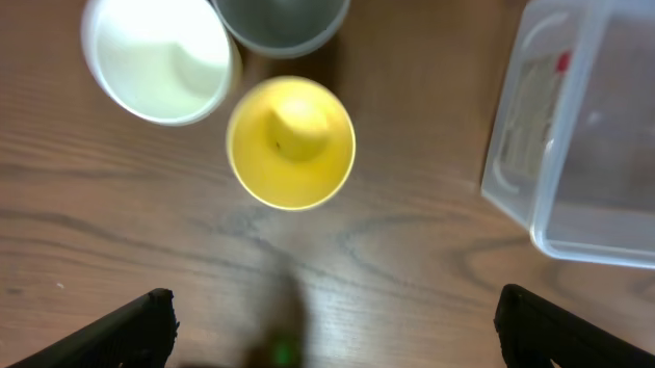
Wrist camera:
| camera depth of the spot at pixel 293,254 | 307 mm |
| d(the spot at pixel 513,66, the spot at pixel 221,336) | 351 mm |
| the spot at pixel 383,50 depth from viewpoint | 267 mm |
| depth of the spot at pixel 263,149 | 260 mm |
| the spot at pixel 221,336 camera range | 325 mm |
| the spot at pixel 513,66 depth value | 263 mm |
| viewer distance to the spot at pixel 268,19 | 257 mm |
